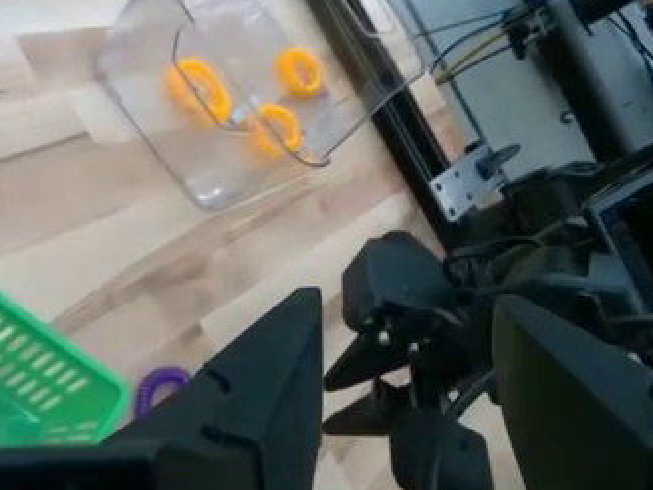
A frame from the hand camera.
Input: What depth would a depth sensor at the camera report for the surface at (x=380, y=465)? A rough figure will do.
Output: about 51cm
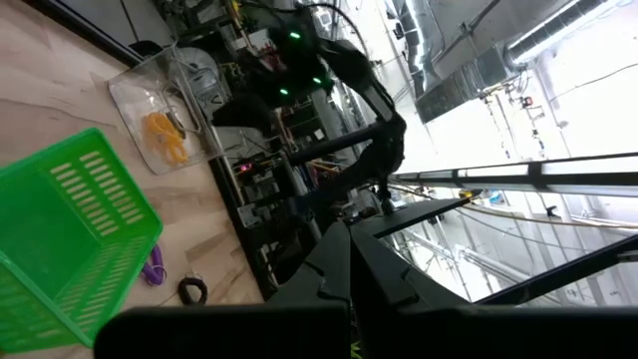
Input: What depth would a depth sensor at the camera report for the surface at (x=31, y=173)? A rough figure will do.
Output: about 27cm
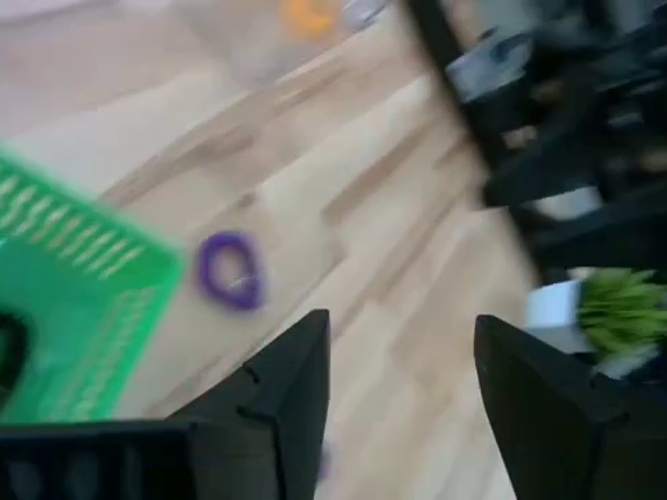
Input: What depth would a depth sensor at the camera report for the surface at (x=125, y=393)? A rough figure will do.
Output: about 25cm
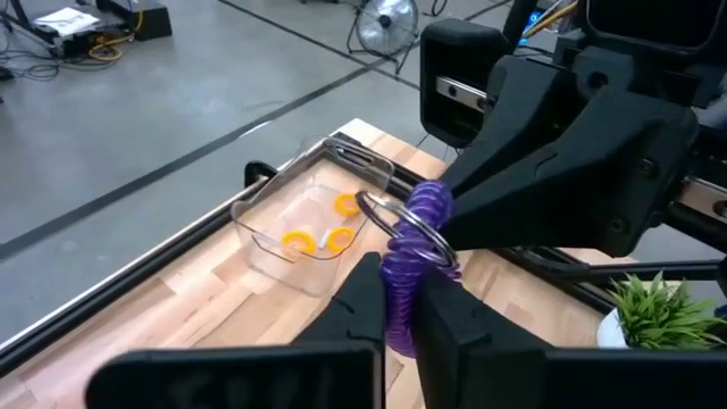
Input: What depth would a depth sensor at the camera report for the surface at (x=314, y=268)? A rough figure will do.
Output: about 58cm
